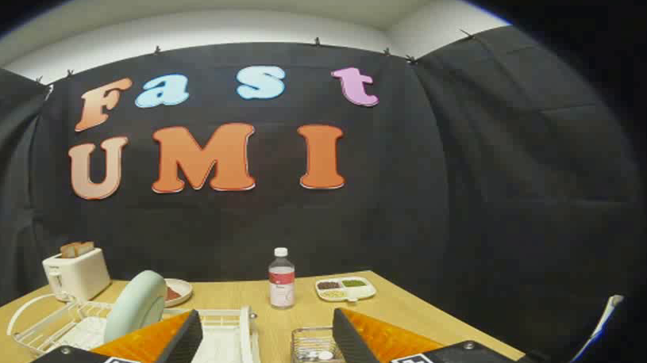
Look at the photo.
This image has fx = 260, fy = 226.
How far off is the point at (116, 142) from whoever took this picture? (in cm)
Depth: 69 centimetres.
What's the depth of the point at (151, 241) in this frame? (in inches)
Its depth is about 27 inches.
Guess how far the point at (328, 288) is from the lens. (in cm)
It's roughly 66 centimetres from the lens.
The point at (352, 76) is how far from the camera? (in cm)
Around 96 centimetres.
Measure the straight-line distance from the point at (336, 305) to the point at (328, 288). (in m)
They're about 0.09 metres apart.
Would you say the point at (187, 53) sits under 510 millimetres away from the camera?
No.
